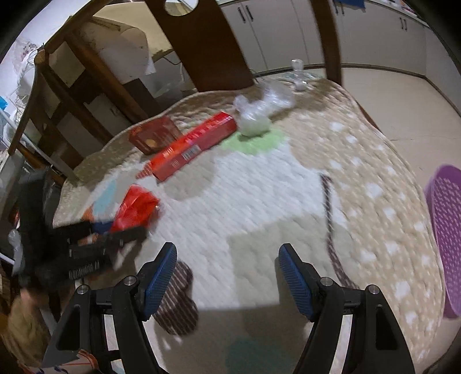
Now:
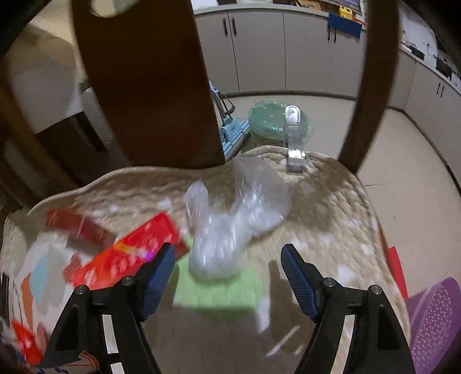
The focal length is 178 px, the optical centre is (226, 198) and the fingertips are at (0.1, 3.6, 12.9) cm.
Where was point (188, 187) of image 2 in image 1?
[234, 99]
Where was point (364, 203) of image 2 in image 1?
[345, 95]
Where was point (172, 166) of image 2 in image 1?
[223, 89]
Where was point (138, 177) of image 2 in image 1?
[203, 98]
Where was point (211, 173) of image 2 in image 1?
[247, 90]
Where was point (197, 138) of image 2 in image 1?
[236, 71]
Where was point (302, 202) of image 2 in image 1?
[304, 100]
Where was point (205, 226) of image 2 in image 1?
[246, 110]
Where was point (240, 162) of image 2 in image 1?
[264, 82]
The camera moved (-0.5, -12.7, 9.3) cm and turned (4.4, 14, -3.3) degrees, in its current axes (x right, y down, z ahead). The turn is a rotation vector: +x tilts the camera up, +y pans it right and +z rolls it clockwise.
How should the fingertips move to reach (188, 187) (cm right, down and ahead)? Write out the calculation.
In image 1: (234, 99)
Lens distortion: too large to triangulate
Depth by eye ≈ 17.1 cm
Right of the camera ≈ -3.8 cm
Down from the camera ≈ -1.1 cm
From the fingertips = (right, down, depth) − fingertips = (-3.8, -1.1, 17.1) − (0.1, 3.6, 12.9) = (-3.9, -4.7, 4.2) cm
If I closed now, would that point be between the fingertips? no
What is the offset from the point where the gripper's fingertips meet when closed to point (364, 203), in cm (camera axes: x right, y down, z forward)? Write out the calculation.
In image 1: (345, 95)
Lens distortion: too large to triangulate
Depth by eye ≈ 13.5 cm
Right of the camera ≈ 13.4 cm
Down from the camera ≈ 0.5 cm
From the fingertips = (right, down, depth) − fingertips = (13.4, 0.5, 13.5) − (0.1, 3.6, 12.9) = (13.3, -3.1, 0.6) cm
If I closed now, would that point be between the fingertips? no
